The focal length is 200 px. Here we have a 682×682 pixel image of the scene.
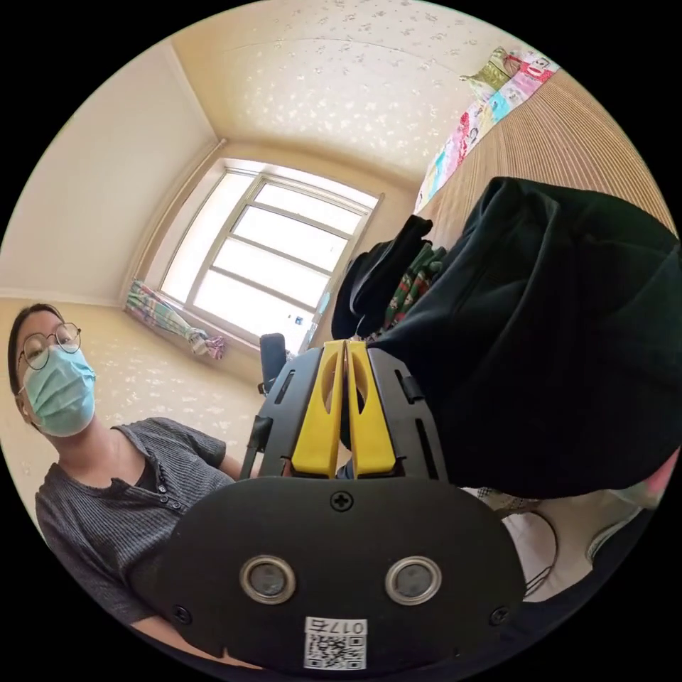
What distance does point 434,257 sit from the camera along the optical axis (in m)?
0.590

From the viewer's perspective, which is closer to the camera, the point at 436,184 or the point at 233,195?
the point at 436,184

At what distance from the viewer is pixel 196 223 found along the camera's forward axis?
6.773 ft

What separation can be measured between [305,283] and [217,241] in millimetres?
1389

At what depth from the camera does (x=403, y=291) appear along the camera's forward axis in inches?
24.50

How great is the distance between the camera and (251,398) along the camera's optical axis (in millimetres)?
1715

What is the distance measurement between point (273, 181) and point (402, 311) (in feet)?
9.459

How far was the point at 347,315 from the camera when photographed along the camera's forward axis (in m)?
0.873

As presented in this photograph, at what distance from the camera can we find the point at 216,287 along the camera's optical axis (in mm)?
2154

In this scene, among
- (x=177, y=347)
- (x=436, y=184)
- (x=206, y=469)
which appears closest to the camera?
(x=206, y=469)

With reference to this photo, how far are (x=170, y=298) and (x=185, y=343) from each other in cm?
80.5

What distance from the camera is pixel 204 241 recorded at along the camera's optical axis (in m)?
2.089

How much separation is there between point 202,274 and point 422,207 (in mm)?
2563

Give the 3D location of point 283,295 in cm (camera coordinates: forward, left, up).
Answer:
(218.2, 66.7, 61.5)

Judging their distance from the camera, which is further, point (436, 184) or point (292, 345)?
point (292, 345)

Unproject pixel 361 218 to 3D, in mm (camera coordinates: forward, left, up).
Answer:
(2180, -254, 1633)

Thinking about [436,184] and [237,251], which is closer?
[436,184]

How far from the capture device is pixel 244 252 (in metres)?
2.155

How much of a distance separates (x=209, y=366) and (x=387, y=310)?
2.048 m

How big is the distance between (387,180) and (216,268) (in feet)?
7.938

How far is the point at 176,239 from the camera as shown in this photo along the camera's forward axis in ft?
6.530

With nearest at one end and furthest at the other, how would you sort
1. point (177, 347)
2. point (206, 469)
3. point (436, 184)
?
1. point (206, 469)
2. point (436, 184)
3. point (177, 347)

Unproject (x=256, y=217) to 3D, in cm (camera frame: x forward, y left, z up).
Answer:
(213.9, 111.4, 171.4)
